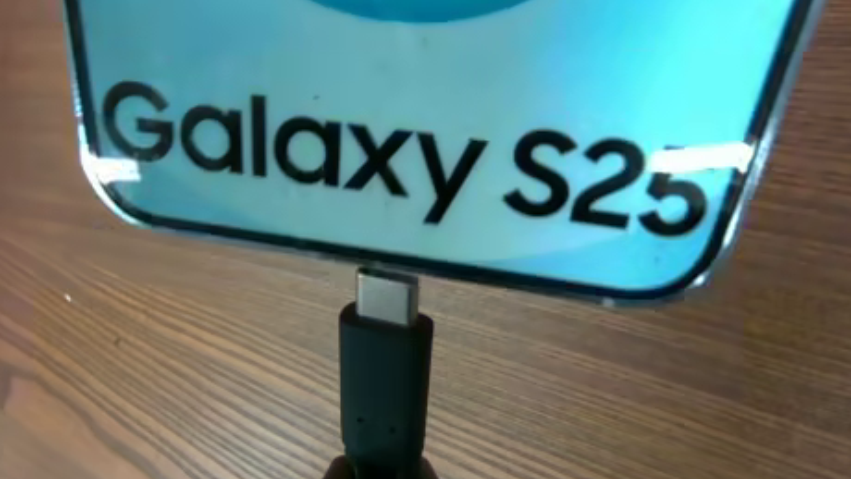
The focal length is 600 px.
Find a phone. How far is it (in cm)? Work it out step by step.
Position in the image: (456, 106)
Edge pixels: (78, 117), (777, 117)
Apparent size = 777 - 78 = 699 px
True size ≈ 7.1 cm
Distance = focal length * true size / apparent size = 600 * 7.1 / 699 = 6.1 cm
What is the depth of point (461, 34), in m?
0.06
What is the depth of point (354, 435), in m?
0.09
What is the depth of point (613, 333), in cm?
24.8
